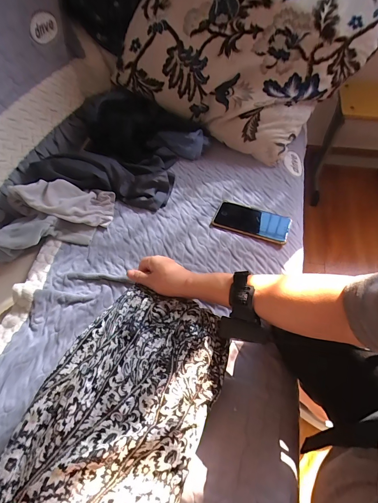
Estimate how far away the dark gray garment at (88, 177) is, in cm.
70.4
